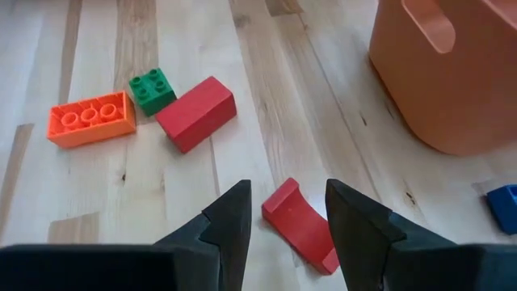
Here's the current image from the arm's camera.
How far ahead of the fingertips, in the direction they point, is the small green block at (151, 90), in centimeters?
14.1
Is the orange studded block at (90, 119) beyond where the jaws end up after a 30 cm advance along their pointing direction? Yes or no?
No
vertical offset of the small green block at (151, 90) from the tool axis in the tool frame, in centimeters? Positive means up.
+2.2
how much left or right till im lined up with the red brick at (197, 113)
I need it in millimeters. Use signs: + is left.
+62
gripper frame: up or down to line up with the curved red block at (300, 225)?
down
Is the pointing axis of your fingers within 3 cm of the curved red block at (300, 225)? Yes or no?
No
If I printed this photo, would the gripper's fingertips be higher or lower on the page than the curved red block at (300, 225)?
Higher
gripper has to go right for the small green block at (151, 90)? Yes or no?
No
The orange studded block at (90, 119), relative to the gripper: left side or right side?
left
